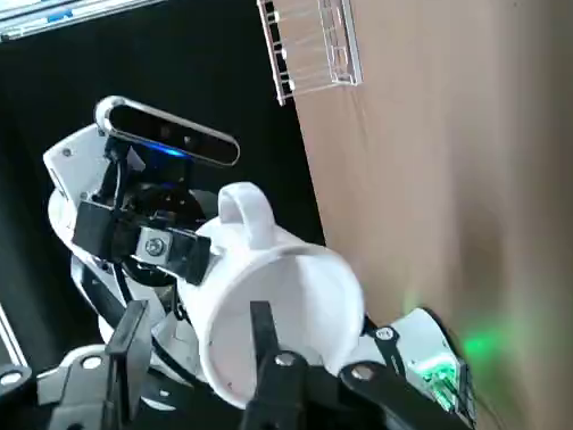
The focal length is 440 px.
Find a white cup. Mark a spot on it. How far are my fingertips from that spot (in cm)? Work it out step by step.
Where the fingertips would meet: at (200, 320), depth ≈ 15.6 cm
White cup: at (312, 289), depth ≈ 19.8 cm
Forward = object depth - fingertip depth = 19.8 - 15.6 = 4.2 cm
Right of the fingertips ≈ 4.8 cm
Down from the fingertips ≈ 0.1 cm
Distance = √(forward² + right² + down²) = √(4.2² + 4.8² + 0.1²) = 6.4 cm
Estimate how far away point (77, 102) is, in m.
1.475
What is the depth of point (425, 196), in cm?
87.2
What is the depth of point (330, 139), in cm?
128.8
